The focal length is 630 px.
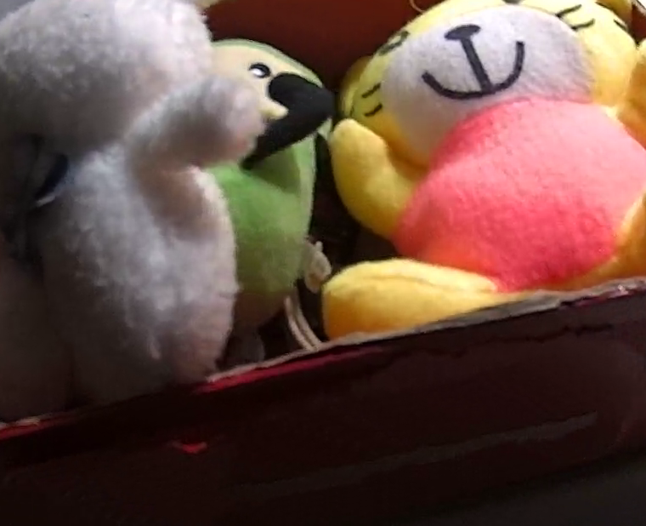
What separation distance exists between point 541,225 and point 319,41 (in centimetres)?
15.4

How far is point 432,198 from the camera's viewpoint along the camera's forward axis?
200 millimetres

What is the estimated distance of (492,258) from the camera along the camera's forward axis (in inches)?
7.02

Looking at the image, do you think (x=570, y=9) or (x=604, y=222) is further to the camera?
(x=570, y=9)

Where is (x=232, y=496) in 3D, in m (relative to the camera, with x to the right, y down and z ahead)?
(-0.029, 0.070, 0.185)

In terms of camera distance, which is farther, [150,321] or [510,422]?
[510,422]

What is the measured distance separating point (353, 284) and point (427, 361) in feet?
0.127

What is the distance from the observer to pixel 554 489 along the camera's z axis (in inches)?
8.98

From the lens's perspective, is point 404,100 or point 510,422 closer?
point 510,422

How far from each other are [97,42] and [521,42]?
5.52 inches

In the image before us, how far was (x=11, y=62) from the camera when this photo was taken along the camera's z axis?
0.465 feet

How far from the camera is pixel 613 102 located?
0.651 feet

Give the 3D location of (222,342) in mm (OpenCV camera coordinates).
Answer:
(-22, 17, 138)

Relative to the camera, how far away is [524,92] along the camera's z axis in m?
0.200

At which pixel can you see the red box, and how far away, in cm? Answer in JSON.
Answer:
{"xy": [401, 421], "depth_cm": 16.4}

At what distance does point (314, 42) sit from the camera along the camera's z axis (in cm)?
28.0

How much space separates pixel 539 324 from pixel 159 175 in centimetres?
9.2

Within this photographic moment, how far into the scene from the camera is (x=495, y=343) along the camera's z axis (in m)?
0.141
